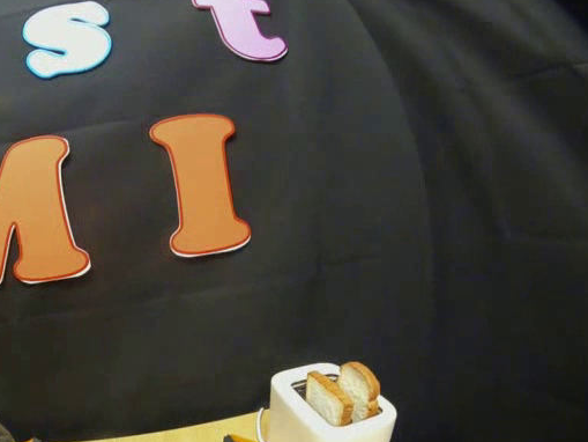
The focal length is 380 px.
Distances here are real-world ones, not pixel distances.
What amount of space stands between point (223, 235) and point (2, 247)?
1.435ft

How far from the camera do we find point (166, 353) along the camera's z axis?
2.193 feet

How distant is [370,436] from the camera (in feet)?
1.300

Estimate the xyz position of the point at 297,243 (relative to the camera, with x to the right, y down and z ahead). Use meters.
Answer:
(0.007, 0.053, 0.793)

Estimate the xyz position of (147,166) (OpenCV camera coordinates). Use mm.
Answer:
(-270, -124, 662)

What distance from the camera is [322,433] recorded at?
15.28 inches

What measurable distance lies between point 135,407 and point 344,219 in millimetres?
655

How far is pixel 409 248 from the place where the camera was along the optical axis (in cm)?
91.2

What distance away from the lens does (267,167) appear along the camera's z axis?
2.521 ft

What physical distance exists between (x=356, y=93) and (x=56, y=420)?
3.682ft

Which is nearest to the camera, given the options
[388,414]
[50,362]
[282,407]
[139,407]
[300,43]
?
[388,414]

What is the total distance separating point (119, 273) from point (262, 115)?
47.8 cm

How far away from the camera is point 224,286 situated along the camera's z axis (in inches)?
28.40

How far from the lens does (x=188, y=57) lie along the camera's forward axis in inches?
28.02

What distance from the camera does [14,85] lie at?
553 millimetres

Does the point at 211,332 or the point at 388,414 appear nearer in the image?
the point at 388,414

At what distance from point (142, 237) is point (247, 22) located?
636 mm

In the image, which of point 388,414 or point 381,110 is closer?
point 388,414

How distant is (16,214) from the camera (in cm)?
54.7

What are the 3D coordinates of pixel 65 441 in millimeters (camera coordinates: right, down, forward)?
(-462, 564, 570)

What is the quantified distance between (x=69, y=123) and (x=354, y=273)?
2.304ft

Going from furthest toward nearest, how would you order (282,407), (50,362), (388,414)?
(50,362) → (282,407) → (388,414)

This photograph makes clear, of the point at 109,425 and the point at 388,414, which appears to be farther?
the point at 109,425
